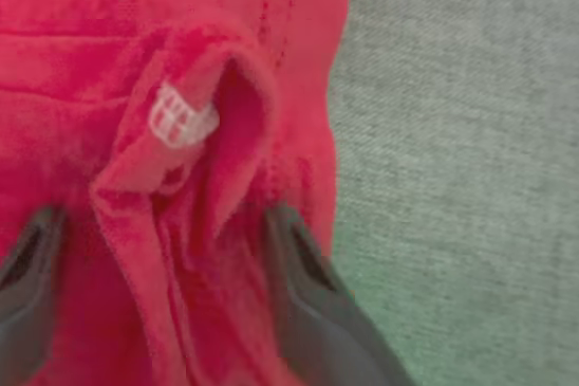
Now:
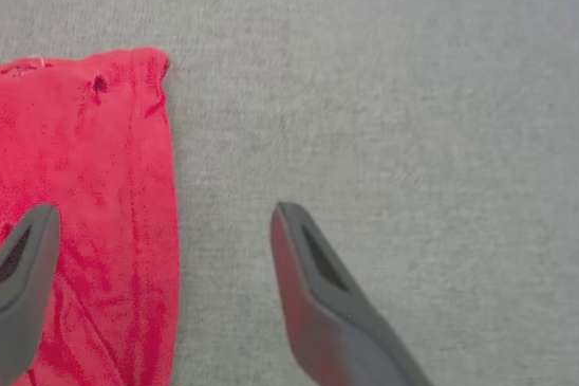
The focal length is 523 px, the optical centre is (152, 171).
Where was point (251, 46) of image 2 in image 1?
[518, 47]
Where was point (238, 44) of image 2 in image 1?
[490, 39]
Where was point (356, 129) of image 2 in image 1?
out of view
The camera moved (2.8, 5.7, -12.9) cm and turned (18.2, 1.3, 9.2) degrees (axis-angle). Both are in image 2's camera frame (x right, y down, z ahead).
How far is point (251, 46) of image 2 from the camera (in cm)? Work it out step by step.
In image 1: (518, 47)
Lens distortion: small
Without the rotation = (518, 47) rotated by (-18.2, -1.3, -9.2) degrees = (477, 163)
Shift in x = 477 - 251 = 226 px
Pixels from centre = 477 - 152 = 325 px
Depth = (focal length × move right - pixels from centre × move ahead) / shift = (523 × 2.8 - 325 × (-12.9)) / 226 = (1464.4 - (-4192.5)) / 226 = 5656.9 / 226 = 25.0 cm
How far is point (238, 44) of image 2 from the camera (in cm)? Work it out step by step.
In image 1: (490, 39)
Lens distortion: small
Without the rotation = (490, 39) rotated by (-18.2, -1.3, -9.2) degrees = (449, 160)
Shift in x = 449 - 238 = 211 px
Pixels from centre = 449 - 152 = 297 px
Depth = (focal length × move right - pixels from centre × move ahead) / shift = (523 × 2.8 - 297 × (-12.9)) / 211 = (1464.4 - (-3831.3)) / 211 = 5295.7 / 211 = 25.1 cm
